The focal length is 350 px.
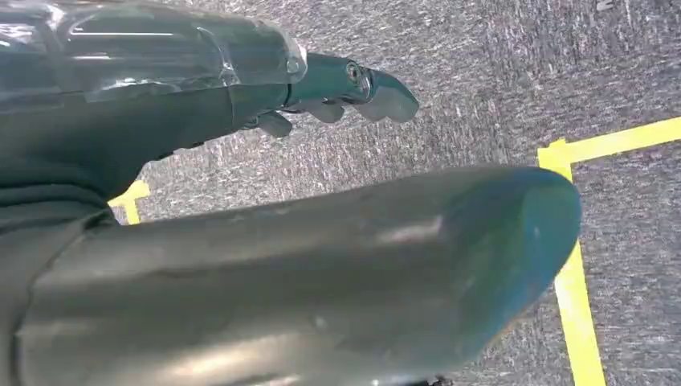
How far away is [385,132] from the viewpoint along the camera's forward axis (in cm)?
49.8

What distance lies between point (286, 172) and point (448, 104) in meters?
0.269

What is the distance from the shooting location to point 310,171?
21.69 inches

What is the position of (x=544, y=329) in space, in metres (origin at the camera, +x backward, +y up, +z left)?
(-0.423, -0.164, -0.251)

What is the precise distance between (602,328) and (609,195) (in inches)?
6.08

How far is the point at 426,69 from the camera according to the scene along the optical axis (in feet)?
1.544

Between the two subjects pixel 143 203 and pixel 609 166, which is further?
pixel 143 203

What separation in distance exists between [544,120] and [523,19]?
0.126m

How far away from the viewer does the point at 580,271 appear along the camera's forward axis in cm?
40.7

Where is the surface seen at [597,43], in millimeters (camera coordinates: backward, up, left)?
(-391, 172, -293)

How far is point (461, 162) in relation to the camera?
1.501ft

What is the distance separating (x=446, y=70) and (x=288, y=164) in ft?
0.896

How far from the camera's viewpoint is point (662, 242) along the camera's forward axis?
1.230 feet

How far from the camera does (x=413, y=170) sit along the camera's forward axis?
0.483m

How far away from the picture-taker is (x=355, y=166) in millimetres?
520

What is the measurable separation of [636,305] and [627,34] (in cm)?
30.1

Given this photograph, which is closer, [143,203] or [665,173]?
[665,173]

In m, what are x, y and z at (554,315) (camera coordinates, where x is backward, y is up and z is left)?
(-0.419, -0.145, -0.260)

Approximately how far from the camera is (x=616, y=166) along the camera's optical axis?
389 mm

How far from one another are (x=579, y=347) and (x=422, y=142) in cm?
31.3

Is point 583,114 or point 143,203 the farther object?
point 143,203
